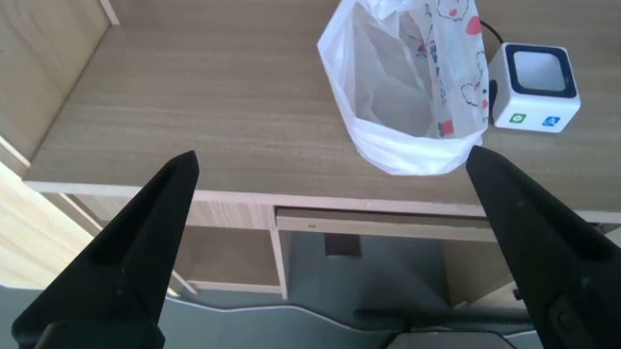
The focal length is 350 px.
the spot at pixel (454, 289) camera distance	102.0 cm
sensor-to-spot at pixel (420, 270) distance	108.8 cm
distance camera to the spot at pixel (152, 90)	51.5 cm
the spot at pixel (200, 241) z-depth	98.7 cm
the spot at pixel (560, 14) camera distance	66.4 cm
the spot at pixel (186, 5) z distance from camera	63.4 cm
measured depth of the spot at pixel (320, 144)	47.4 cm
